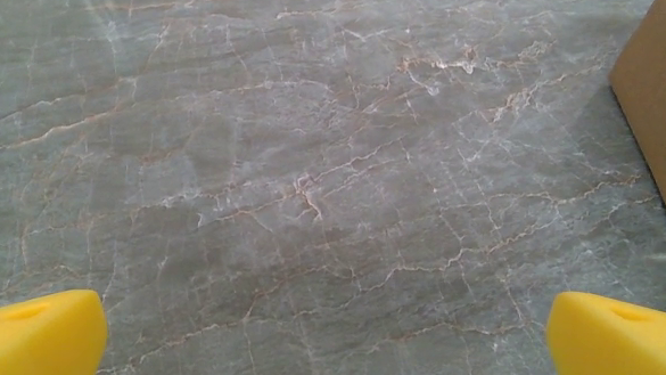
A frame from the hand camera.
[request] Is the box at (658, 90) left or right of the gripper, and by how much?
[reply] 13.6 cm right.
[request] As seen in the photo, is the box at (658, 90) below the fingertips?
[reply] No.
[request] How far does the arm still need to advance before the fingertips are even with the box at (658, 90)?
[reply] 10.7 cm.
